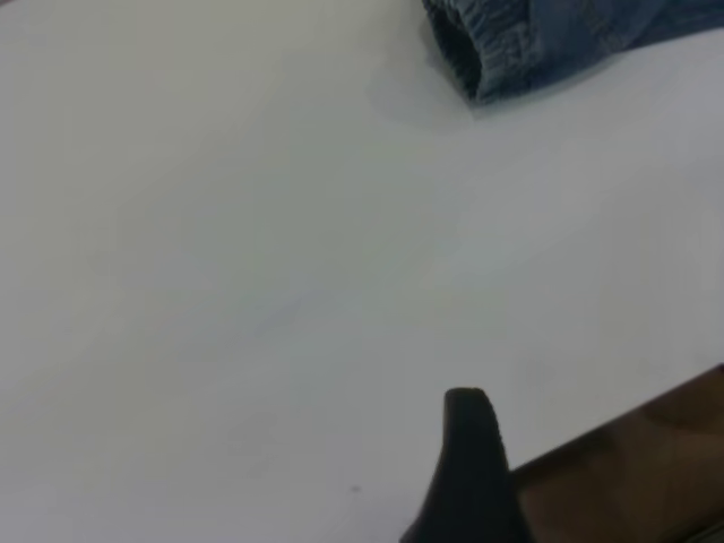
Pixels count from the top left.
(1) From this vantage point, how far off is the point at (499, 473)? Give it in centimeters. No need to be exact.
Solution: 10 centimeters, roughly.
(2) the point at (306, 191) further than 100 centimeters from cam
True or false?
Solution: false
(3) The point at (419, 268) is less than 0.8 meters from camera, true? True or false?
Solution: true
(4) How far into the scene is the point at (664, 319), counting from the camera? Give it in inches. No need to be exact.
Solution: That's 21 inches.
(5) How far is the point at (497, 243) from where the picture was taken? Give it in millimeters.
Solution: Approximately 572 millimeters.
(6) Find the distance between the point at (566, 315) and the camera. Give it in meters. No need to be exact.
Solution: Roughly 0.55 meters.
